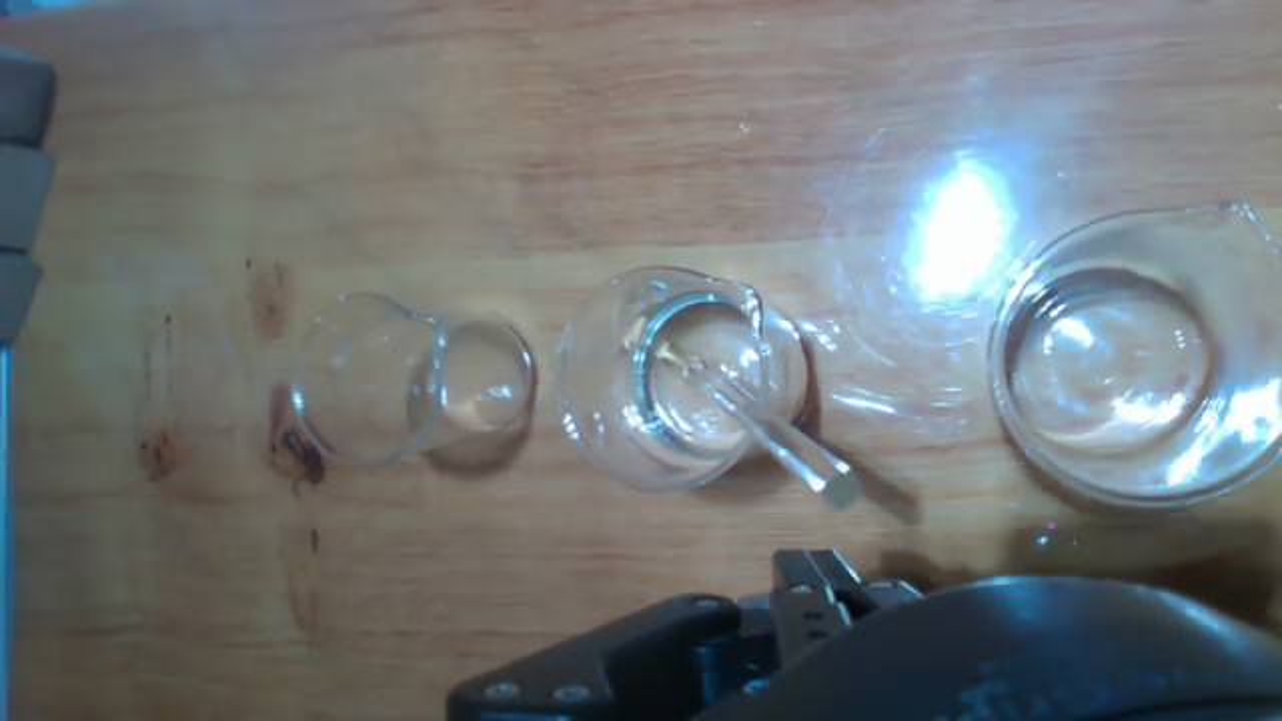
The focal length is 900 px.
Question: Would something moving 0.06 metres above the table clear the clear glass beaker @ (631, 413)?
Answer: Yes

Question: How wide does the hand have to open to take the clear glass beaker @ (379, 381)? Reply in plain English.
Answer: The clear glass beaker @ (379, 381): about 0.07 metres.

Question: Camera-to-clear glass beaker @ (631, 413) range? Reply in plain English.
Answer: Around 0.40 metres.

